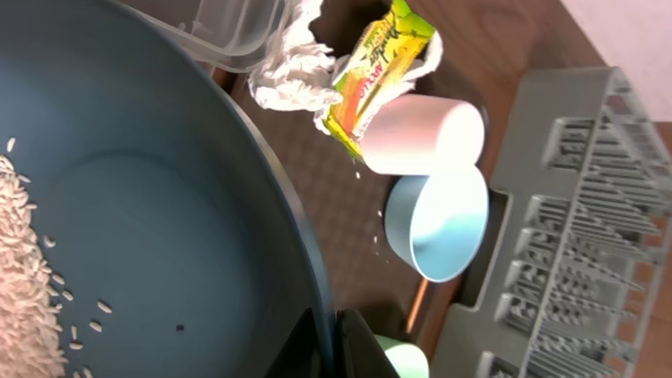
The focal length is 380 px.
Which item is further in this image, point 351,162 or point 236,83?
point 351,162

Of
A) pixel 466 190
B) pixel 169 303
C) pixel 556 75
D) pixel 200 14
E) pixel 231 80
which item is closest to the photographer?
pixel 169 303

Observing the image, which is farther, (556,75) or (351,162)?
(556,75)

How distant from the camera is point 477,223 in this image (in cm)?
39.8

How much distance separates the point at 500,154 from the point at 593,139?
0.100m

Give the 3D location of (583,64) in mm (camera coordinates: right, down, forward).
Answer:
(383, -193, 588)

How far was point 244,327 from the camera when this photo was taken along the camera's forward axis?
109 mm

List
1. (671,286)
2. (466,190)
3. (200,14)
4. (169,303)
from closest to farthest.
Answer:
(169,303) → (200,14) → (466,190) → (671,286)

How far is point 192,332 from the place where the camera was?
0.377 ft

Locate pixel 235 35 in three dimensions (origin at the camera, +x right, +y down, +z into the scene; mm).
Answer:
(-68, -104, 254)

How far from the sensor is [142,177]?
116mm

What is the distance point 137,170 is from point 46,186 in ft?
0.127

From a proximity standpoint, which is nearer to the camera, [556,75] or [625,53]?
[556,75]

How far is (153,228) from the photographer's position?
0.383ft

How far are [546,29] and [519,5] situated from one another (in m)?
0.075

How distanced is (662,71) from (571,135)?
0.381 m

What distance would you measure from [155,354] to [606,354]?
891mm

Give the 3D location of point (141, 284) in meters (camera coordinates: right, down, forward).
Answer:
(-0.063, 0.031, 0.119)

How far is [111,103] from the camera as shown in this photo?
0.108 meters

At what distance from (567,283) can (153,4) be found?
0.690 meters

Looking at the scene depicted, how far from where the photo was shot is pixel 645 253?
0.728 metres

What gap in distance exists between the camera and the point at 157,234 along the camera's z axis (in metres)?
0.116

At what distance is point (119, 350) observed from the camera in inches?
4.78
